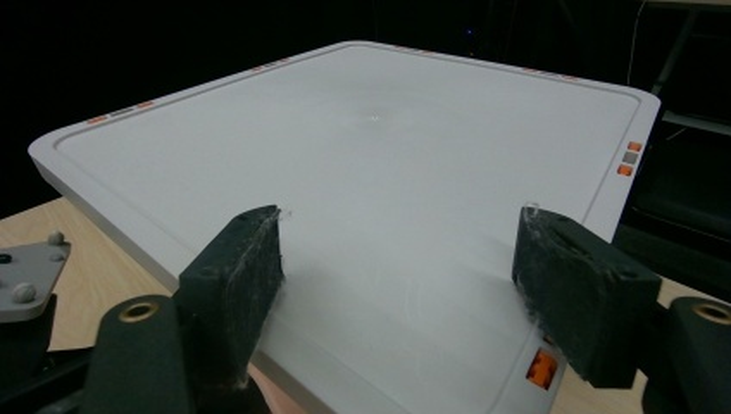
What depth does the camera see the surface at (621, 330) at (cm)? Around 6.5 cm.
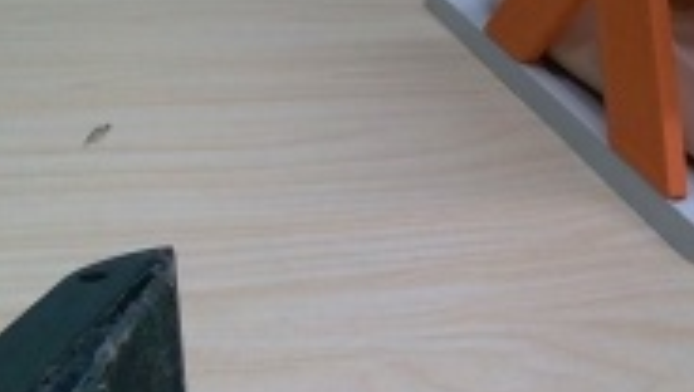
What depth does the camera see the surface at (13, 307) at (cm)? Around 21.6 cm.
